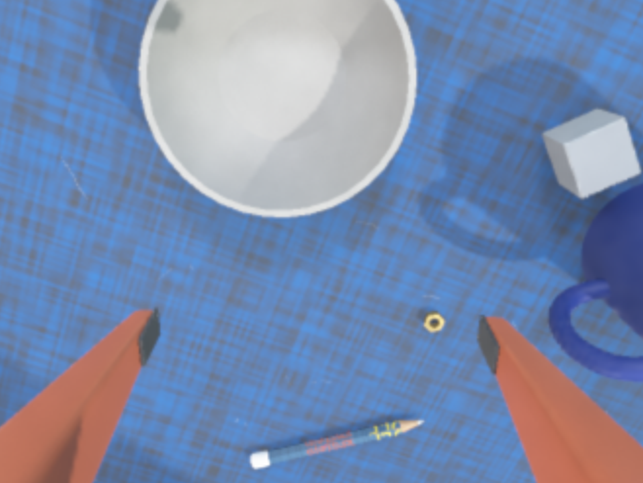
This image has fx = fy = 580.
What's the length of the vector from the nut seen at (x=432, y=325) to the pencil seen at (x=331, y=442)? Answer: Just about 3.7 inches.
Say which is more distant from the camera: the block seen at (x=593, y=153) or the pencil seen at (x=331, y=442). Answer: It's the pencil.
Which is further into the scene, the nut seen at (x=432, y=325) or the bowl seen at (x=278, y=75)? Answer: the nut
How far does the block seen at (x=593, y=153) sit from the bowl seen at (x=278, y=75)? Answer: Somewhere around 5.8 inches.
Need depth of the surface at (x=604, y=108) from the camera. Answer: Maybe 11.1 inches.
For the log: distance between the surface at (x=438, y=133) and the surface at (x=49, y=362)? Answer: approx 9.9 inches
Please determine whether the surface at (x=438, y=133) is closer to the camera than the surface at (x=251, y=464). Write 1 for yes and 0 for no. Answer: 1
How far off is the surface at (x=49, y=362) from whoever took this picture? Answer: It's about 13.0 inches away.
